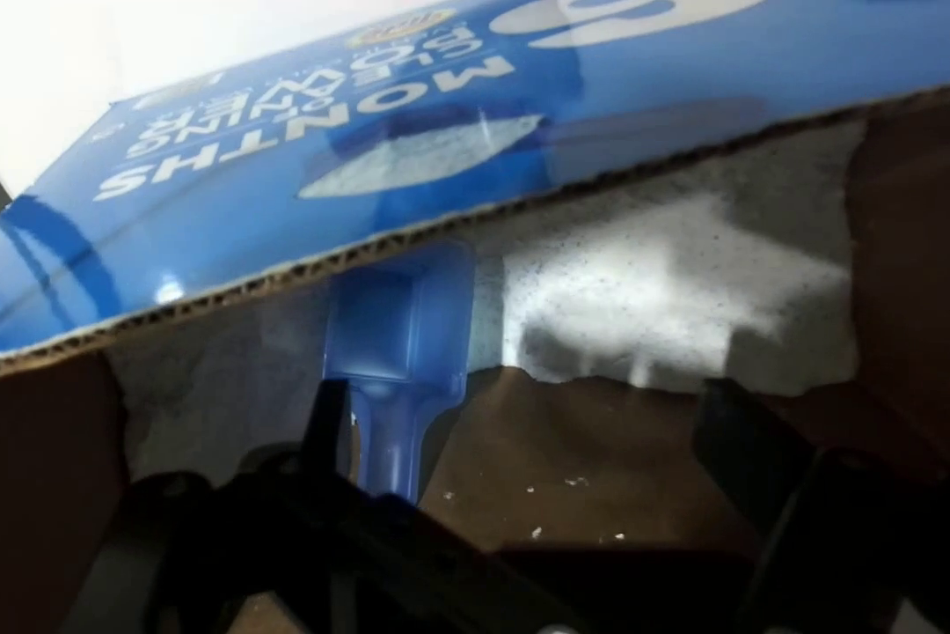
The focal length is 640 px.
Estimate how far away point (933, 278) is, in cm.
20.1
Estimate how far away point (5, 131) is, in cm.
32.1
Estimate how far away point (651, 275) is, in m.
0.280
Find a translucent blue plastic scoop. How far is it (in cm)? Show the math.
Location: (399, 320)
Edge pixels: (325, 363), (465, 375)
Size in pixels = sqrt((465 - 325)^2 + (375 - 363)^2) = 141 px
Physical size ≈ 6.0 cm
Distance from the camera = focal length * physical size / size in pixels = 640 * 6.0 / 141 = 27.2 cm
